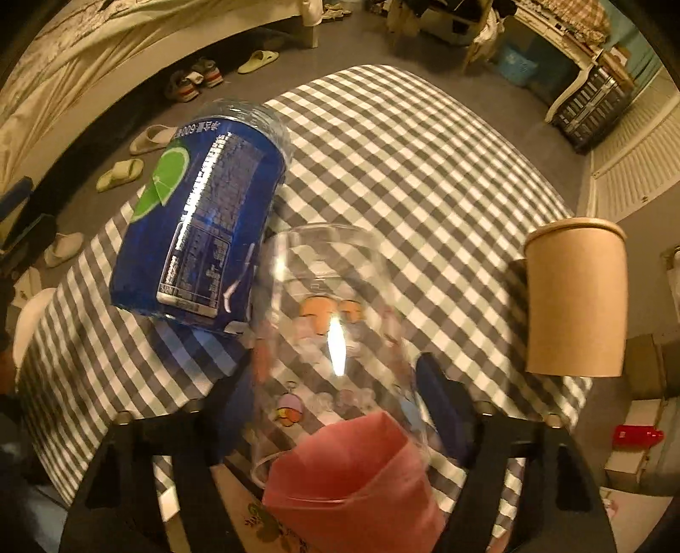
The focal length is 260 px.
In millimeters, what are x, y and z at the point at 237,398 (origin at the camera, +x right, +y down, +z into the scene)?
(-36, 39, 81)

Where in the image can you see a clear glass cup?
(335, 323)

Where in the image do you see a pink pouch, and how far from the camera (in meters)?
[352,480], 0.068 meters

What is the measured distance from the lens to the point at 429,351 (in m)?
0.144

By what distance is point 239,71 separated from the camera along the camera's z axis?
2.938 ft

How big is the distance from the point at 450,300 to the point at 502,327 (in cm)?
4.6

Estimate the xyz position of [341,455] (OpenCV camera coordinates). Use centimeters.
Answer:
(0.0, 5.5, 7.2)

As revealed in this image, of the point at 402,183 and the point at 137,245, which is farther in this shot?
the point at 402,183

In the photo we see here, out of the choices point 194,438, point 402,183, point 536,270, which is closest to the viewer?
point 194,438

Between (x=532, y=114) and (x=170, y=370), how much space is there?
6.962 ft

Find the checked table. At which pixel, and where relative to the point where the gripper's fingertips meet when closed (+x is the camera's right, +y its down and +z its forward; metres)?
(403, 149), offset (0.049, -0.143, 0.053)

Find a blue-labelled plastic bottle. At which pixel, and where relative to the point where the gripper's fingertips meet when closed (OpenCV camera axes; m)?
(200,225), offset (-0.052, -0.059, -0.045)

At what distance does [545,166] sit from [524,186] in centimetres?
133.6

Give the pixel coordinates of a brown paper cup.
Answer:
(576, 298)

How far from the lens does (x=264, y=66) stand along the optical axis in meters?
0.932

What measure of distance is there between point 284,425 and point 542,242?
167 millimetres

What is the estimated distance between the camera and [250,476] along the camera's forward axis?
11.3 centimetres

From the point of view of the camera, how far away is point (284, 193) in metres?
0.161

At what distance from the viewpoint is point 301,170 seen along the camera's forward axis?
0.547 feet

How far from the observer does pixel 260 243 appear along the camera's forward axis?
0.109 meters

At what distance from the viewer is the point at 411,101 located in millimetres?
203

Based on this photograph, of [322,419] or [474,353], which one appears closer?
[322,419]
